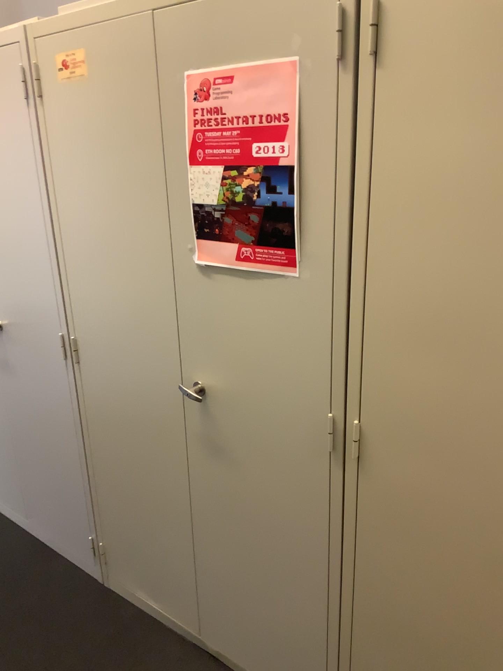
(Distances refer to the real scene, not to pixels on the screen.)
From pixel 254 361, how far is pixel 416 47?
2.42ft

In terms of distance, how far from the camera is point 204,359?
1.44 m

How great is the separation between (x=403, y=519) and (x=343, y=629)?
1.35 feet

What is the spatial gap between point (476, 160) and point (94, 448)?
5.00 ft

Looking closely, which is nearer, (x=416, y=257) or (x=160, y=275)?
(x=416, y=257)

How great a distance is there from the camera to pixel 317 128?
3.49 feet

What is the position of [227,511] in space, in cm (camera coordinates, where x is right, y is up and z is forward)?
(-6, -51, 155)

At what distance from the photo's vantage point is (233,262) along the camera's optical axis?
1284 mm

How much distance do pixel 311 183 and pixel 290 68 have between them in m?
0.22

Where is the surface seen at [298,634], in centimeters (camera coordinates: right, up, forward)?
(13, -83, 150)

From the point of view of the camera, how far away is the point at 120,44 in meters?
1.33

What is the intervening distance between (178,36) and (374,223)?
0.61 metres

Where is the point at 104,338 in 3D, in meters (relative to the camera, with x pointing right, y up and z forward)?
(-0.45, -0.03, 1.70)

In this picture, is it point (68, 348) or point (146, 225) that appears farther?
point (68, 348)

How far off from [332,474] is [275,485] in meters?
0.19

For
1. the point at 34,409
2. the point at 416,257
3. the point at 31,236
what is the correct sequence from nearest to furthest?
the point at 416,257 < the point at 31,236 < the point at 34,409

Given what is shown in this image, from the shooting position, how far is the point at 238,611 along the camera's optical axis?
165cm

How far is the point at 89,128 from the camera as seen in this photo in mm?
1490

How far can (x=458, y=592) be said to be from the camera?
45.2 inches

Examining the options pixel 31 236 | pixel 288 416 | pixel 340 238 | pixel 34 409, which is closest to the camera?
pixel 340 238

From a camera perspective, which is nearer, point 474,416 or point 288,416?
point 474,416

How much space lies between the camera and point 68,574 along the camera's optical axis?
7.05ft

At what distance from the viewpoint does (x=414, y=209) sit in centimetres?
99
